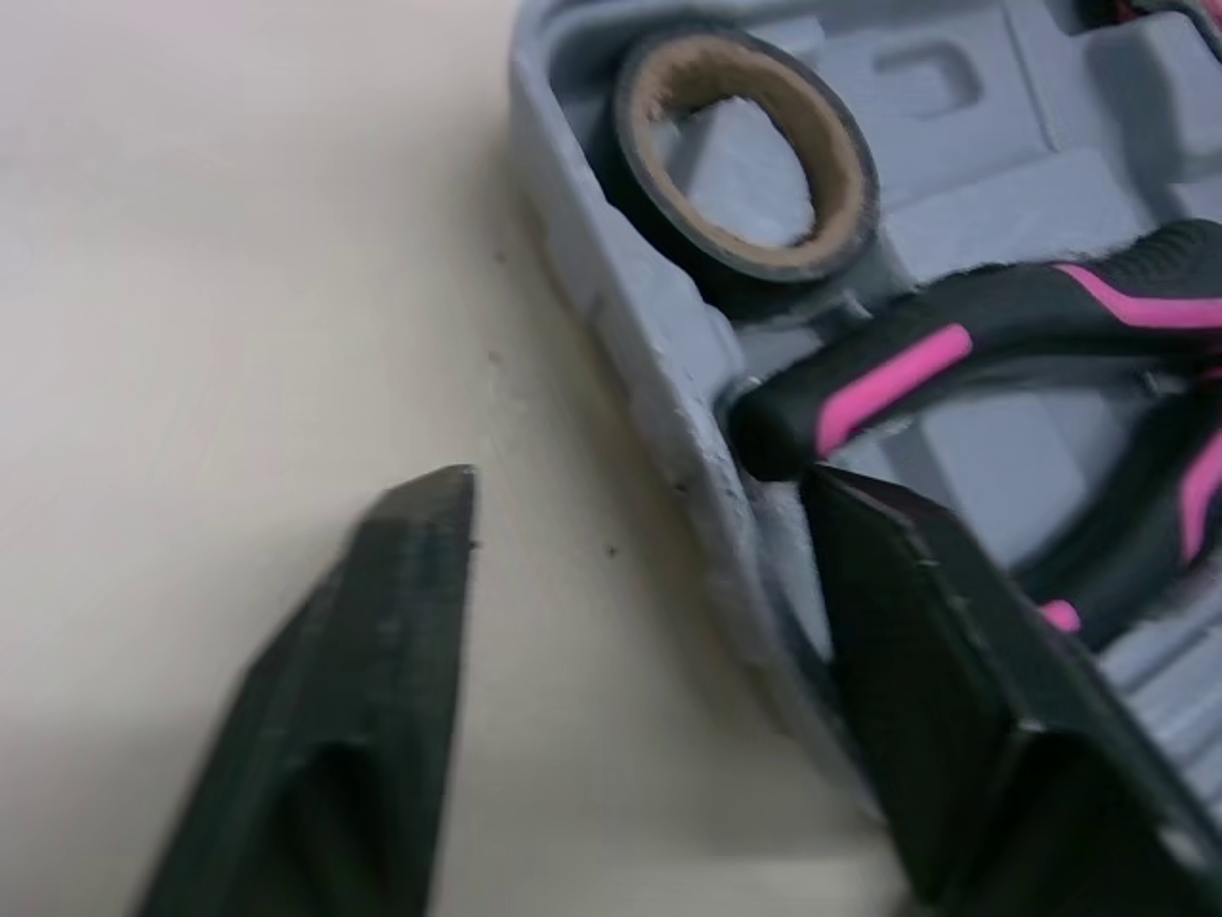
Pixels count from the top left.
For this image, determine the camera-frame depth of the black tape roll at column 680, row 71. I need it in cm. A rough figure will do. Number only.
10

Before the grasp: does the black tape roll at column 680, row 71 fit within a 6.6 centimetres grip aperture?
Yes

